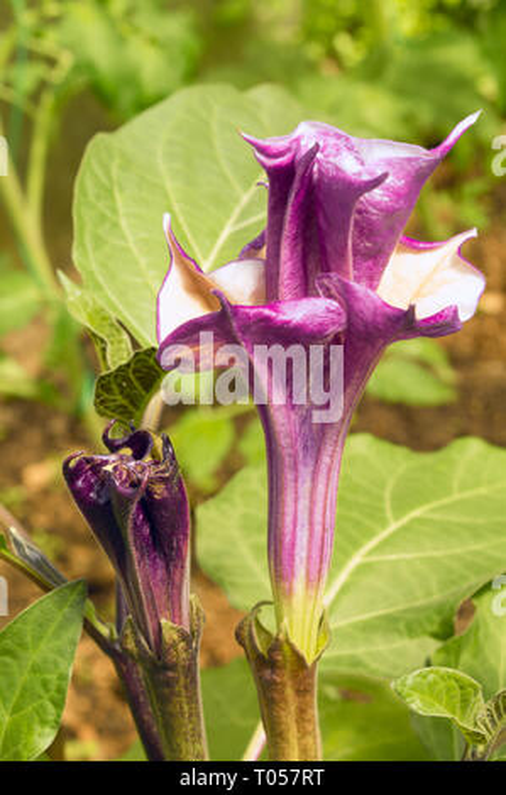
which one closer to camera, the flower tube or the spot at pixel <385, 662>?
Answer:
The flower tube is closer to the camera.
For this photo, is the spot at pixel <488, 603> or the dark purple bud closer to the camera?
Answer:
The dark purple bud is in front.
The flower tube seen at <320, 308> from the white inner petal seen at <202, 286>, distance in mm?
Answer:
38 millimetres
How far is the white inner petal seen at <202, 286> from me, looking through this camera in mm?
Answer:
Depth: 384 millimetres.
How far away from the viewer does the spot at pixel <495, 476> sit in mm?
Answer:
It's 584 millimetres away.
